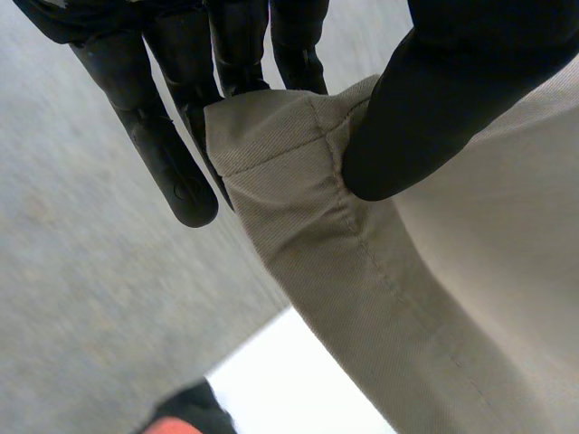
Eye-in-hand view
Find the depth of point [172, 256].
64.7 centimetres
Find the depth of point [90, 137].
59.6 centimetres
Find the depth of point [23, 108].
55.8 centimetres
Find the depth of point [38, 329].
55.9 centimetres
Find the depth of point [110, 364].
60.0 centimetres
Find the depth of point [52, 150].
57.2 centimetres
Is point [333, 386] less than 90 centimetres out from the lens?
yes
